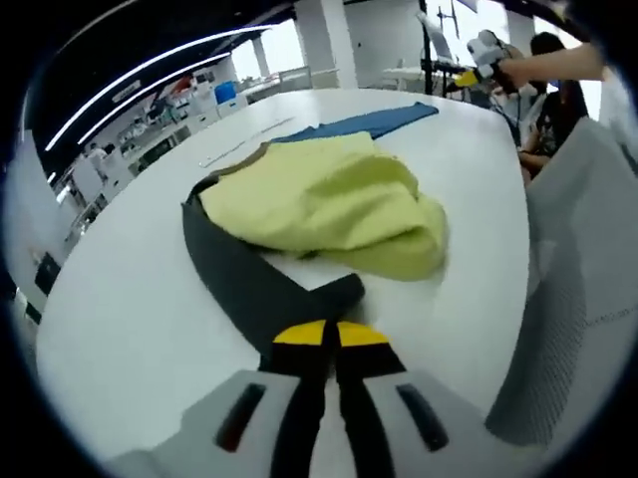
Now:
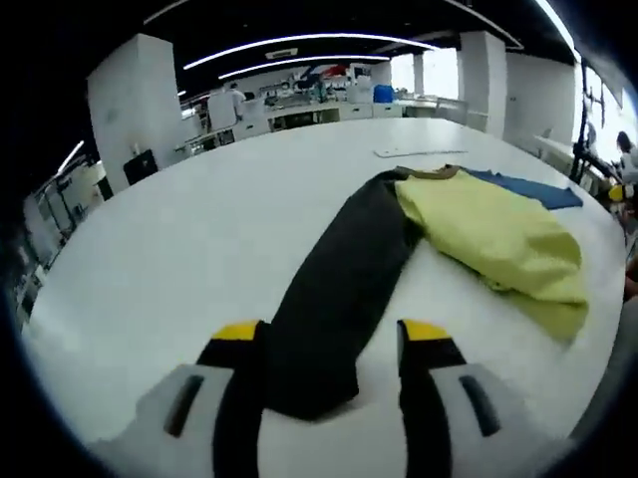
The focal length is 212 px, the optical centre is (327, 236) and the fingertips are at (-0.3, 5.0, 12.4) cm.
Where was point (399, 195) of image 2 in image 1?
[203, 205]
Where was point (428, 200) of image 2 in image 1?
[220, 198]
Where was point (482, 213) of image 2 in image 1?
[278, 181]
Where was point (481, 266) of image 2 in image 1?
[273, 241]
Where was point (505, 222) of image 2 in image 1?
[299, 179]
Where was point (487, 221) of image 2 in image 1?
[278, 188]
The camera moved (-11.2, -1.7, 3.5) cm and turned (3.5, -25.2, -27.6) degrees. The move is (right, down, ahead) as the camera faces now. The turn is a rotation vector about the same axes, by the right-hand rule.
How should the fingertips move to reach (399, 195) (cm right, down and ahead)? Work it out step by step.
In image 1: (203, 205)
Lens distortion: too large to triangulate
Estimated depth ≈ 26.7 cm
Right of the camera ≈ 9.6 cm
Down from the camera ≈ -5.4 cm
Offset = (right, down, depth) − fingertips = (9.6, -5.4, 26.7) − (-0.3, 5.0, 12.4) = (9.9, -10.4, 14.3) cm
Is that point where the fingertips would close? no
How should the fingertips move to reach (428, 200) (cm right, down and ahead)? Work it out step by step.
In image 1: (220, 198)
Lens distortion: too large to triangulate
Estimated depth ≈ 23.8 cm
Right of the camera ≈ 12.4 cm
Down from the camera ≈ -4.4 cm
Offset = (right, down, depth) − fingertips = (12.4, -4.4, 23.8) − (-0.3, 5.0, 12.4) = (12.7, -9.4, 11.4) cm
Is that point where the fingertips would close? no
